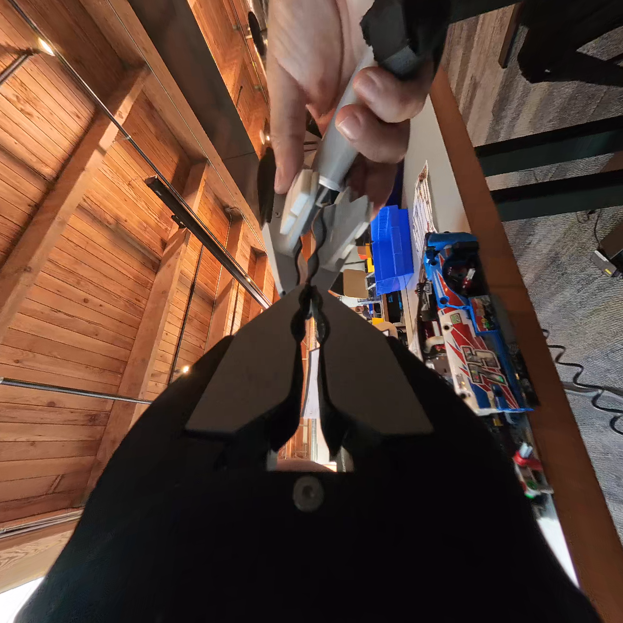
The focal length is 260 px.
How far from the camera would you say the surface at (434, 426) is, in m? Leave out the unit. 0.07
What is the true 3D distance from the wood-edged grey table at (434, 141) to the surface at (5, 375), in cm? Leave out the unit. 298
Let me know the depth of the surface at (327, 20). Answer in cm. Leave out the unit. 13
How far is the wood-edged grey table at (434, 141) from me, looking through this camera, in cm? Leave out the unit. 41
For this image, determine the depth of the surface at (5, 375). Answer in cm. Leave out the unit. 193
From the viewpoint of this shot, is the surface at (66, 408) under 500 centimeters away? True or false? True
